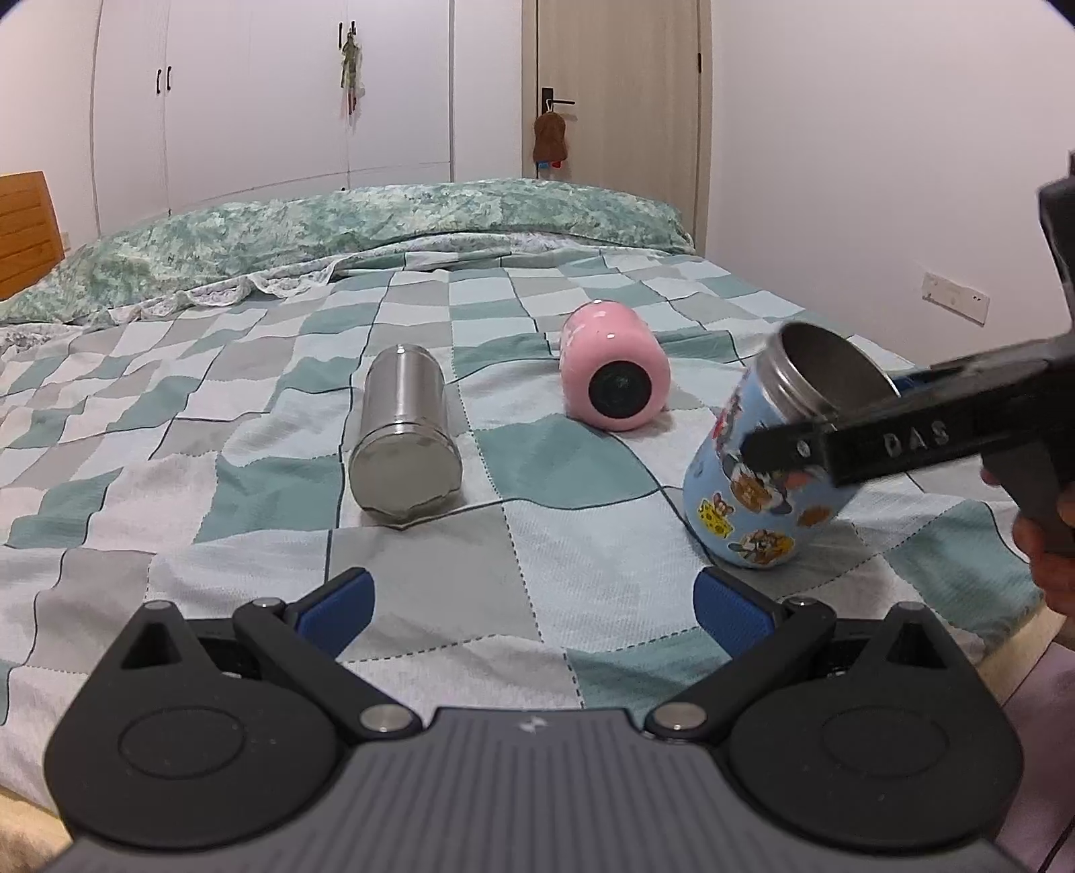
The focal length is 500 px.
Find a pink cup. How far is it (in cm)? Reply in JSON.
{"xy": [615, 377], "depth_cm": 35.8}
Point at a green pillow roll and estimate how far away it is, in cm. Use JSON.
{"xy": [404, 215], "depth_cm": 92.2}
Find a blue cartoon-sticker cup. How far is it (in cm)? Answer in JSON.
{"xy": [755, 517], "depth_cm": 21.9}
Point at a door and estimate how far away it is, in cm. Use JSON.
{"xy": [619, 88], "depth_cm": 184.0}
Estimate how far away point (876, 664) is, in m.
0.063
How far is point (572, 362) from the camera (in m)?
0.366
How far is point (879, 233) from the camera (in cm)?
131.7
